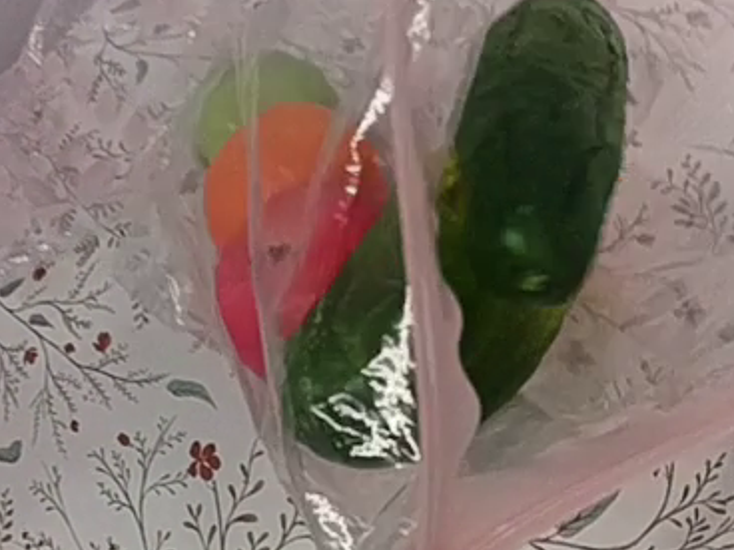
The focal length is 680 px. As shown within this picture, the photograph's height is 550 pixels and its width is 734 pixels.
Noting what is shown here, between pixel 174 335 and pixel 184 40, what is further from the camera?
pixel 184 40

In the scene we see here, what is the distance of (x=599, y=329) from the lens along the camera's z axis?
28.2 centimetres

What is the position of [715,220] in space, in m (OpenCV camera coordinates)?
(0.160, -0.027, 0.286)

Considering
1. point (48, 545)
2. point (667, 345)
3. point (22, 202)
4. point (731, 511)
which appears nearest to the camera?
point (731, 511)

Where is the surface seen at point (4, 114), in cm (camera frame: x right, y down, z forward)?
(-28.9, -13.0, 48.3)

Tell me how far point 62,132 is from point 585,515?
0.413 metres

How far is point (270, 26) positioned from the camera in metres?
0.404

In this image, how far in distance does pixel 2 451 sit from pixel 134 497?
0.343 ft

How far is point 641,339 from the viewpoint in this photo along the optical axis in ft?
0.897

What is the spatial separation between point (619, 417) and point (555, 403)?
27mm

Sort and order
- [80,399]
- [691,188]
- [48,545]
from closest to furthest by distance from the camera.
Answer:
1. [691,188]
2. [48,545]
3. [80,399]

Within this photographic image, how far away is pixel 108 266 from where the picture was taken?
38.1 centimetres

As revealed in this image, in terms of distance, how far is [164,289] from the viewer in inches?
14.18

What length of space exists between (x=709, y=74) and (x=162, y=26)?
366 mm

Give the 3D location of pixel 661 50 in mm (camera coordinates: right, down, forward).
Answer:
(158, -123, 331)

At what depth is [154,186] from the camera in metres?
0.395

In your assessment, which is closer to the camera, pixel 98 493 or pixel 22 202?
pixel 98 493

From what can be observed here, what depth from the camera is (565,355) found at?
280mm

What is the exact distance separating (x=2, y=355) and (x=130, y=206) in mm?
124

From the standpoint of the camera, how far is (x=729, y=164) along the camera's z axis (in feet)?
0.965

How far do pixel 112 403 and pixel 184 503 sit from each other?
7.2 cm

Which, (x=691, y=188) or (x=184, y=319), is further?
(x=184, y=319)

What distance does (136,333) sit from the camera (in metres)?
0.354
